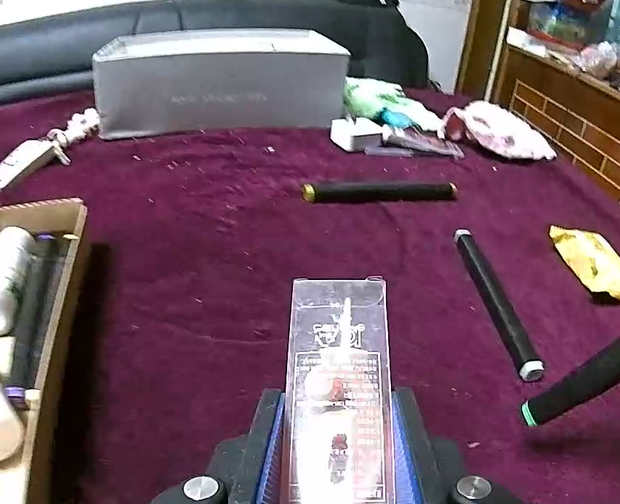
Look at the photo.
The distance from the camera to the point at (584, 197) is 17.9 inches.
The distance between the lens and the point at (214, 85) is 17.9 inches.
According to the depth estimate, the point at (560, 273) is 12.9 inches from the camera.
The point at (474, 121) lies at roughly 20.2 inches from the camera.
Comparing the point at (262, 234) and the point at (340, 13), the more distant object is the point at (340, 13).
